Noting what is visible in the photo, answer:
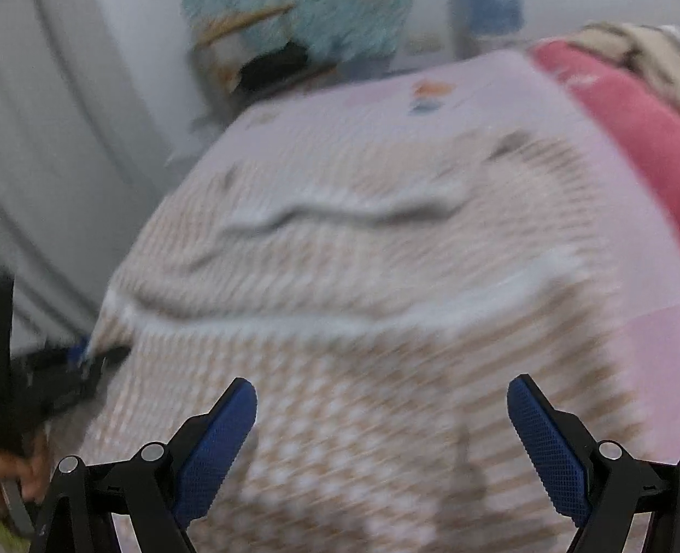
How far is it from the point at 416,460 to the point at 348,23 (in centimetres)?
182.3

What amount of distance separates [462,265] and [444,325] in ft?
0.151

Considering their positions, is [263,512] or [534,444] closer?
[534,444]

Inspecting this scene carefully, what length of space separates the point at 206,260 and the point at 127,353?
105mm

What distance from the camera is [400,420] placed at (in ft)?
0.458

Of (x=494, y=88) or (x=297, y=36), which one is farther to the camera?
(x=297, y=36)

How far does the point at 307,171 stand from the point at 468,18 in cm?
167.6

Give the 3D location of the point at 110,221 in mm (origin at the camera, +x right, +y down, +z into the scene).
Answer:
(-1030, -252, 1225)

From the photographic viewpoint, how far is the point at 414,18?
1.296 meters

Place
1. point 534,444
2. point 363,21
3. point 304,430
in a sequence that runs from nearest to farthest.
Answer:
point 534,444 → point 304,430 → point 363,21

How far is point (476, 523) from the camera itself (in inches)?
3.98

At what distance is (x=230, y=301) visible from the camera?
0.673ft

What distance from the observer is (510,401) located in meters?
0.094

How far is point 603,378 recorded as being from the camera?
98 millimetres

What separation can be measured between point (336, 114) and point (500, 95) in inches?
9.61

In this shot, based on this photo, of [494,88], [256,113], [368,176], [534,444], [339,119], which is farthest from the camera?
[256,113]

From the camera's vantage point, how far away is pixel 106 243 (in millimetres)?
1200

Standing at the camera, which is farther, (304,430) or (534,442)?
(304,430)

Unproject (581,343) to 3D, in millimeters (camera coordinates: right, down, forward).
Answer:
(99, 27, 110)

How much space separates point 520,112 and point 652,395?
12.96 inches

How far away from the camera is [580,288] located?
12.2 centimetres

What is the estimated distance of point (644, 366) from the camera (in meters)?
0.118

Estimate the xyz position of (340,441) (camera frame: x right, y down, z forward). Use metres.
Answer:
(-0.001, 0.075, 0.142)
